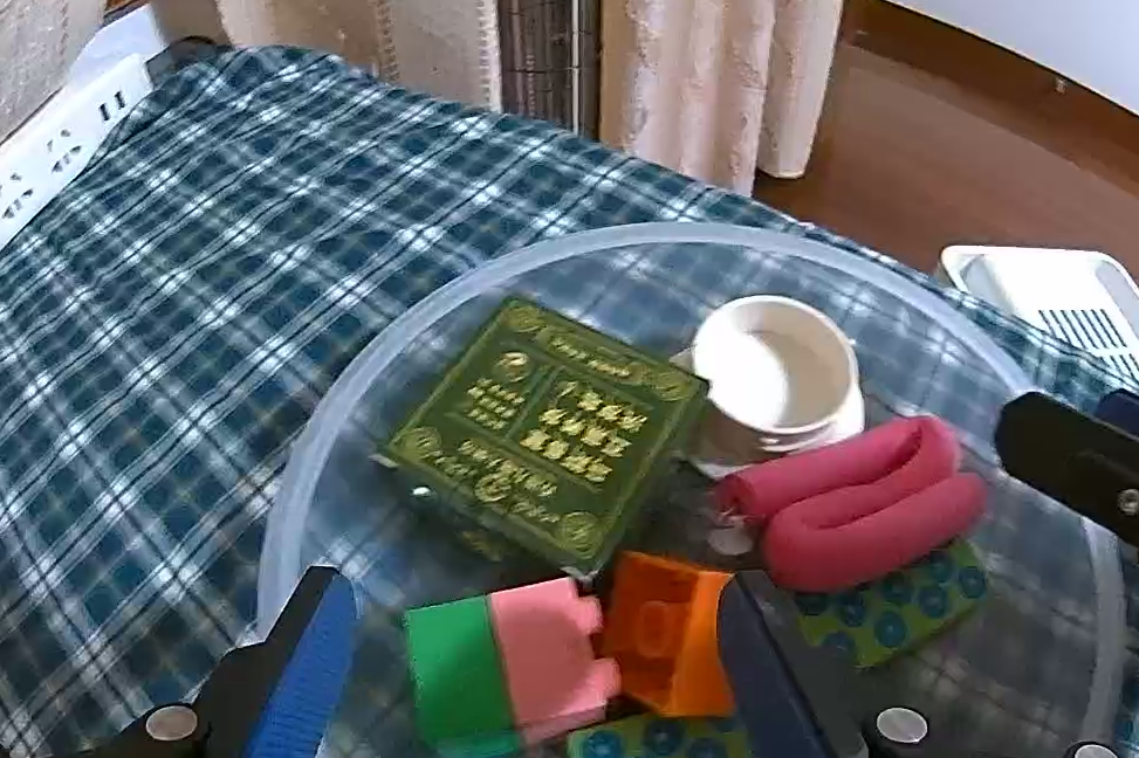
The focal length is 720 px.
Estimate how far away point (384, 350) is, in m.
0.203
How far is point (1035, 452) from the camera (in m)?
0.124
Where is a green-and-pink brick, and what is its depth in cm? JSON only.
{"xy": [507, 670], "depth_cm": 14.6}
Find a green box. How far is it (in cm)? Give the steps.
Position in the image: (548, 428)
Opposite edges: (447, 367), (651, 491)
Apparent size = sqrt((651 - 447)^2 + (491 - 367)^2) = 239 px
Actual size: about 6.3 cm
Distance from the camera = focal length * actual size / apparent size = 720 * 6.3 / 239 = 19.0 cm
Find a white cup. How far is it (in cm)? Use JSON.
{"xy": [782, 381], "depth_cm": 21.5}
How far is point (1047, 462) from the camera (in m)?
0.121
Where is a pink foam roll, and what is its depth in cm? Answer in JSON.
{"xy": [869, 497], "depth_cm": 17.3}
